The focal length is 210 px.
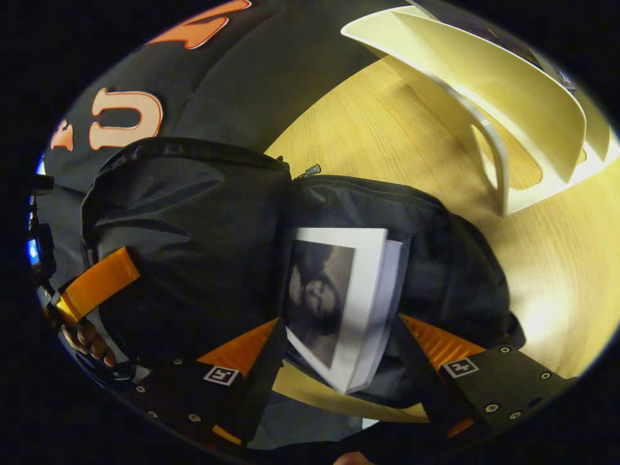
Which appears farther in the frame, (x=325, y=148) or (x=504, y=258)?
(x=325, y=148)

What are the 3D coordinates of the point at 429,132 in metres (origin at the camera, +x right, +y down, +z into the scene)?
(0.149, -0.149, 0.206)

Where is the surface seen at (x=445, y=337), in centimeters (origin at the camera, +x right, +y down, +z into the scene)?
(7.7, 6.9, 8.6)

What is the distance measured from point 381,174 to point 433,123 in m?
0.11

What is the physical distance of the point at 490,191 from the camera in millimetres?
142

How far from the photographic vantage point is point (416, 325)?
11.0cm

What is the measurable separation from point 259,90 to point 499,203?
1.757ft

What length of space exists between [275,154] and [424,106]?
41.9 cm

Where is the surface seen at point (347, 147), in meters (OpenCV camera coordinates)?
(0.058, -0.158, 0.310)

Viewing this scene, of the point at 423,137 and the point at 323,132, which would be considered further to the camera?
the point at 323,132

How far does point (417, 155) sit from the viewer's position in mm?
215

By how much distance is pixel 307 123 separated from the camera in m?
0.45

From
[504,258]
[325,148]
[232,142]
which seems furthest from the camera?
[232,142]

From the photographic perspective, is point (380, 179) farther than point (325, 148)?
No

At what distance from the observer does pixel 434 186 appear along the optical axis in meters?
0.19

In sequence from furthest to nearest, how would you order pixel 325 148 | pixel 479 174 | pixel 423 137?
pixel 325 148 → pixel 423 137 → pixel 479 174

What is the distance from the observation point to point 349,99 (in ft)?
1.14

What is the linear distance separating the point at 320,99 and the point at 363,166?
0.34m

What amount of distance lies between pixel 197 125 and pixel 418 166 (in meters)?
0.55

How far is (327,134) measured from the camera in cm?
36.6

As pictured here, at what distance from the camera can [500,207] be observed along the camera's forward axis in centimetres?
13.2

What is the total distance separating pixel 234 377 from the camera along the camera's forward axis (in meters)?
0.06

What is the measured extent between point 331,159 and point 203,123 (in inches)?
15.82
